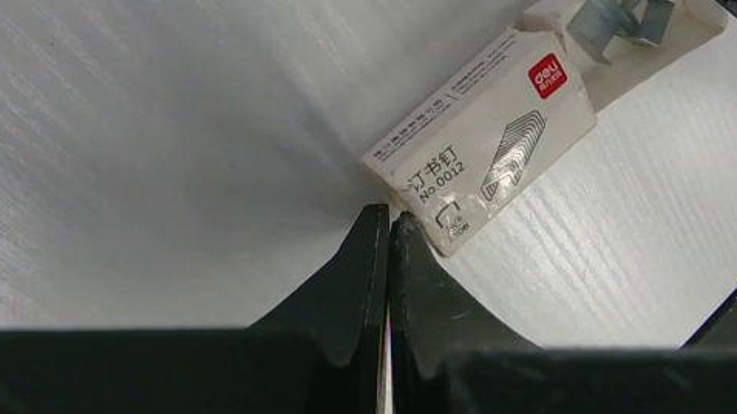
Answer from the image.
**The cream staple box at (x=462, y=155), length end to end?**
5.1 centimeters

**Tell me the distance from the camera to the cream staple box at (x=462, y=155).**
13.5 centimeters

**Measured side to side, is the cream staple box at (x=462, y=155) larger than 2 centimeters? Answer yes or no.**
yes

